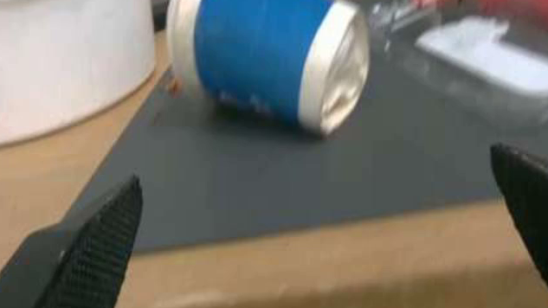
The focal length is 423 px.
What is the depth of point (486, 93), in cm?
25.4
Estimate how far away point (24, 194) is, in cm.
27.2
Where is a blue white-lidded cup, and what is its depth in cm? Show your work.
Location: (265, 48)
Endpoints: (169, 5), (369, 66)
Apparent size = sqrt((369 - 169)^2 + (66 - 5)^2) = 209 px
Physical size ≈ 13.3 cm
Depth = focal length * physical size / apparent size = 423 * 13.3 / 209 = 26.9 cm
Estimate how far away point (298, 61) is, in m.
0.24
